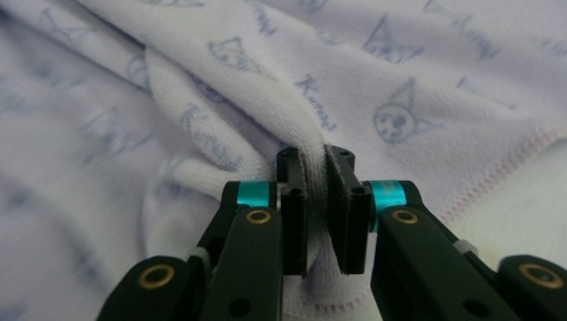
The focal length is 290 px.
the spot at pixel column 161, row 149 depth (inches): 4.8
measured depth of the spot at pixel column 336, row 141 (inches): 5.0
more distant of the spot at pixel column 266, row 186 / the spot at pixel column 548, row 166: spot at pixel column 548, row 166
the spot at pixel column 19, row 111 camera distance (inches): 5.2
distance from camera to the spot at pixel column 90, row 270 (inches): 3.6
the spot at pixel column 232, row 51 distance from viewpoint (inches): 5.6
